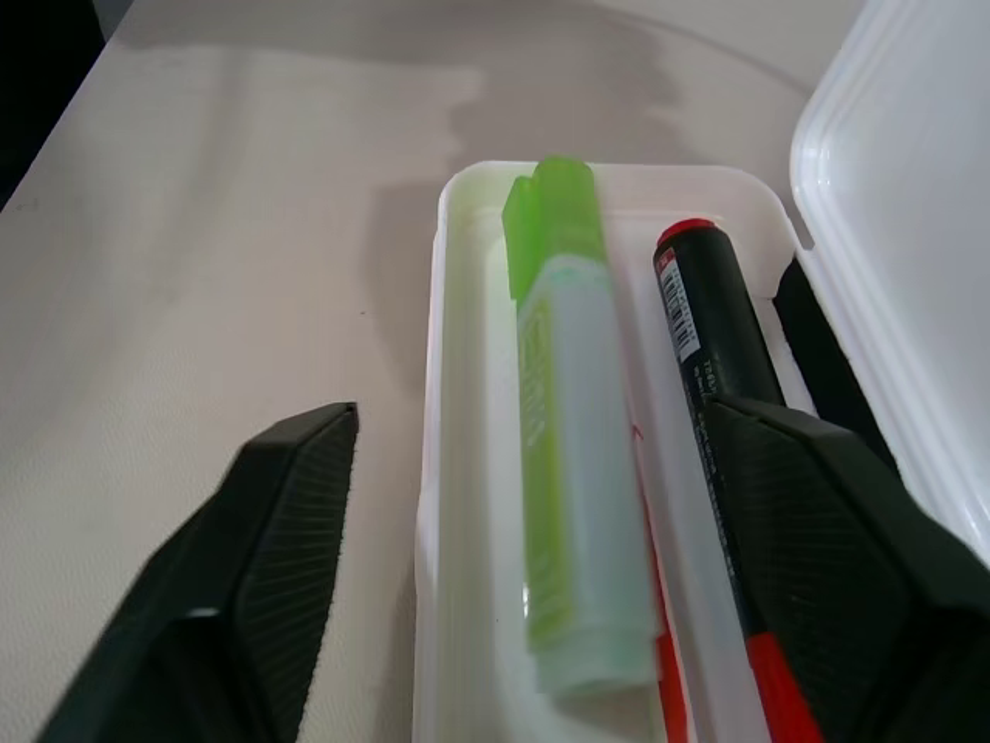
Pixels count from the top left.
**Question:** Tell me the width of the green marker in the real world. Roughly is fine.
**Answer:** 23 millimeters

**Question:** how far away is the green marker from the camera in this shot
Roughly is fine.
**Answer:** 123 millimeters

